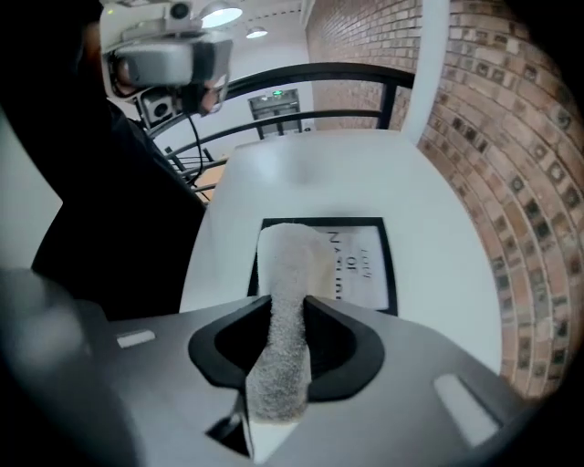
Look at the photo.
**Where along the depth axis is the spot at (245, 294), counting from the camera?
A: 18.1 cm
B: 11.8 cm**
A

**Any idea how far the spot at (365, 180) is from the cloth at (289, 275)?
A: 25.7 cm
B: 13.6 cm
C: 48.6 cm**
A

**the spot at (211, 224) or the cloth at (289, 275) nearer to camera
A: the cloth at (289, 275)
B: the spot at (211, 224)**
A

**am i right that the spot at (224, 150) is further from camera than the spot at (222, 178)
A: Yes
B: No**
A

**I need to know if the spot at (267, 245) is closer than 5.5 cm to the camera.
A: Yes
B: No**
B

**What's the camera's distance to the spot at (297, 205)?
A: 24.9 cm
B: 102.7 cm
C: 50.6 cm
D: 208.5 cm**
A

